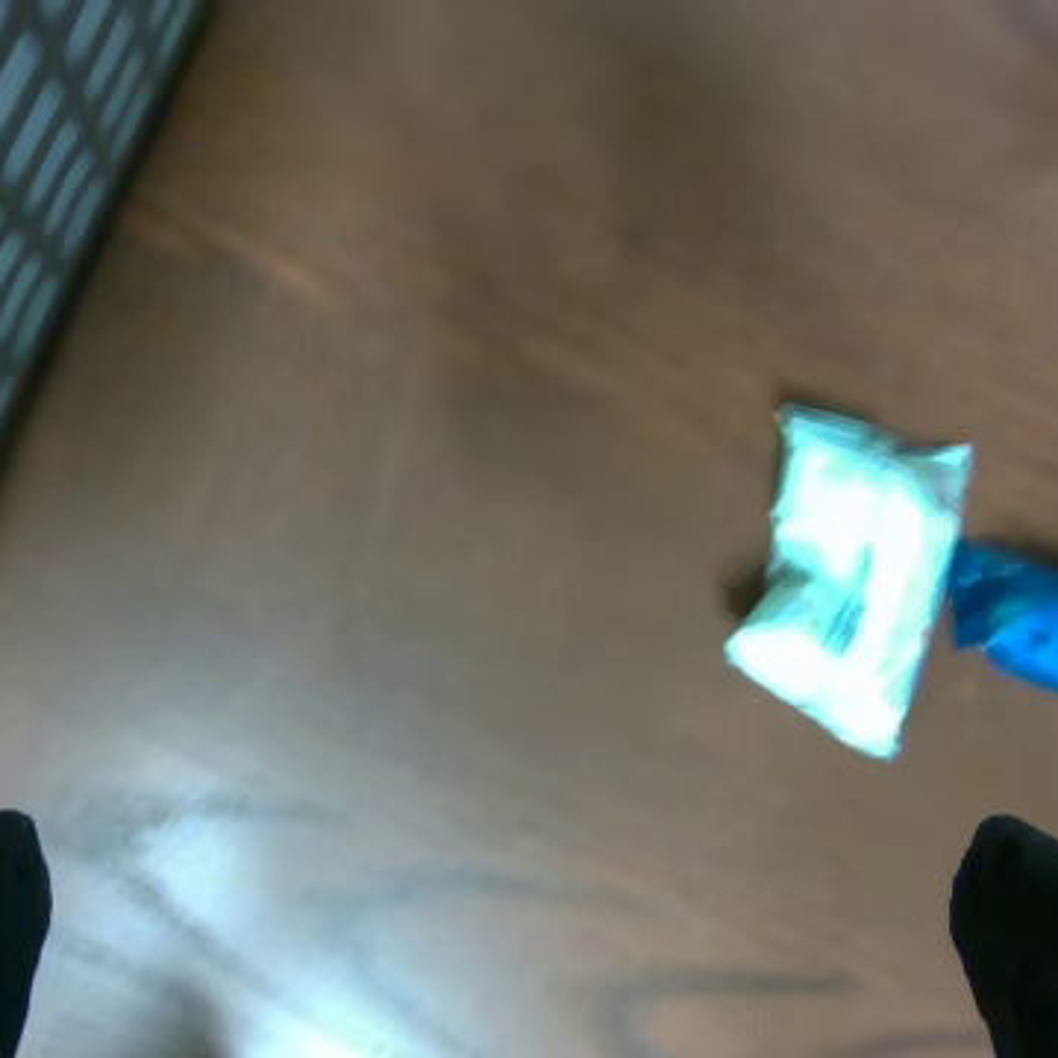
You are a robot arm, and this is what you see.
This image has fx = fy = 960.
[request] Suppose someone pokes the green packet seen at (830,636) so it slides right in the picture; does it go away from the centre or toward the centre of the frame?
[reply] away from the centre
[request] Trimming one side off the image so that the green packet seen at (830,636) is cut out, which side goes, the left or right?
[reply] right
